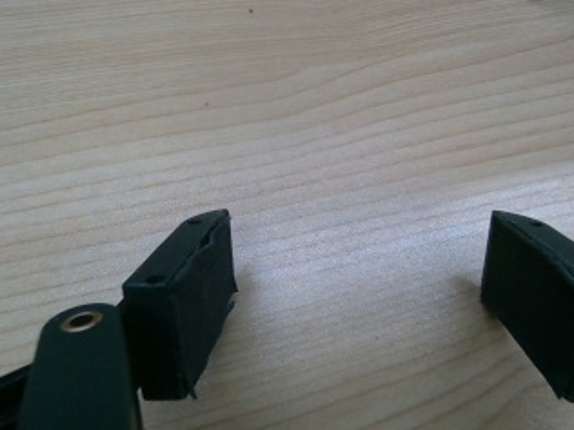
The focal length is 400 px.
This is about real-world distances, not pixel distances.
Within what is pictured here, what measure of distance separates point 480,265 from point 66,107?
14.8 centimetres

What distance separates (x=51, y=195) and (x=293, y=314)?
0.278ft

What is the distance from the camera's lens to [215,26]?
16.5 cm

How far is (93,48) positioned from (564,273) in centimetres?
17.6

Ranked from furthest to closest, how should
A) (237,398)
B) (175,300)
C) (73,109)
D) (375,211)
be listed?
(73,109)
(375,211)
(237,398)
(175,300)

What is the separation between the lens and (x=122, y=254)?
11.6 centimetres

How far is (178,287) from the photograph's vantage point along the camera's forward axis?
0.07 m

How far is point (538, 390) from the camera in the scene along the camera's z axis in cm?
8.9

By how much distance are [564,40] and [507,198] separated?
85 mm

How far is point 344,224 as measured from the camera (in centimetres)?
11.6

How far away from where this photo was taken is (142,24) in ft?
0.55

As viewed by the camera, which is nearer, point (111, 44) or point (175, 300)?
point (175, 300)

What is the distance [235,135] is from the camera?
0.443 ft

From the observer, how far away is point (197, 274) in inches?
2.84

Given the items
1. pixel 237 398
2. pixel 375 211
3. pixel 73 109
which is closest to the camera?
pixel 237 398

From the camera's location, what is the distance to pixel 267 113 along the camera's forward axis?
13.9 cm

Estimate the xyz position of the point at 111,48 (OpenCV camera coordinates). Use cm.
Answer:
(-6.9, -6.6, 16.2)

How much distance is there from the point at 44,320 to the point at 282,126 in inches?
3.51

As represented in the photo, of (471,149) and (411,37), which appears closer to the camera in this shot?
(471,149)

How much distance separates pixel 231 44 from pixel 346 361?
0.415 ft

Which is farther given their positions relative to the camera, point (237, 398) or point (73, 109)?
point (73, 109)

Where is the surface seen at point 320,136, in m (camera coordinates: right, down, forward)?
(0.012, -0.026, 0.132)

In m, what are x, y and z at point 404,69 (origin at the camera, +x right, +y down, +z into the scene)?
(0.044, -0.055, 0.146)
